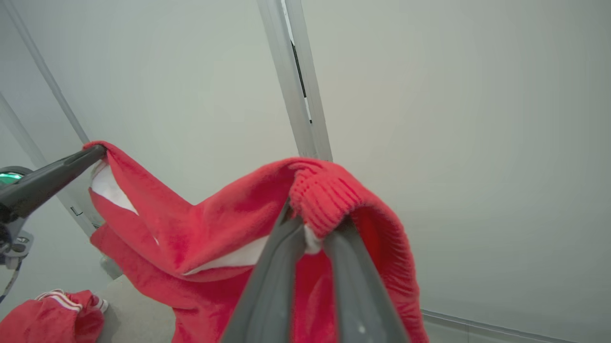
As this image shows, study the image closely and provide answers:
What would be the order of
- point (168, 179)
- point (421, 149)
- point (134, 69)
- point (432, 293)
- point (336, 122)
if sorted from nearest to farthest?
point (421, 149) → point (336, 122) → point (432, 293) → point (134, 69) → point (168, 179)

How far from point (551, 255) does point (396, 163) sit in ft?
1.002

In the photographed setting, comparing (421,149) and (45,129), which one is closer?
(421,149)

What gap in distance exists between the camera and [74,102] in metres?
0.833

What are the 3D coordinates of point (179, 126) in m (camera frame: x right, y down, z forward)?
(-0.347, -0.121, 0.646)

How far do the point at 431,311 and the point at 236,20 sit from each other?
0.772m

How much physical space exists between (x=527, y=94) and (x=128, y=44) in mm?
844

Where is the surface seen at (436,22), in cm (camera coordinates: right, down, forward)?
(18.6, -21.0, 32.3)

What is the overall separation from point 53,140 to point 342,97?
1119 millimetres

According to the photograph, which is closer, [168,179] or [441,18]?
[441,18]

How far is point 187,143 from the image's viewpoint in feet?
2.170

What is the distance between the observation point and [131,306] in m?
0.425

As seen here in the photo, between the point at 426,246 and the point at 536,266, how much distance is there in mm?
185

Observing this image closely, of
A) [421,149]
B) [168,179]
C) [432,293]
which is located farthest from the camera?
[168,179]

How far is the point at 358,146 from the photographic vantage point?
0.454 metres

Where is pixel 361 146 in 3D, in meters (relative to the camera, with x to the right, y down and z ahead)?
(0.109, -0.047, 0.451)

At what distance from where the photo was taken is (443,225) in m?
0.449

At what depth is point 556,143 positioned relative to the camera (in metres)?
0.322

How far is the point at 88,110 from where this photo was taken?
2.669ft

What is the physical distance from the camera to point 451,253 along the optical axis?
0.468 metres

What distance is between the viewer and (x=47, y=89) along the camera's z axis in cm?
84.3

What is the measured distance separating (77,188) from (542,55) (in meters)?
1.335

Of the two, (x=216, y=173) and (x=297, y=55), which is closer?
(x=297, y=55)
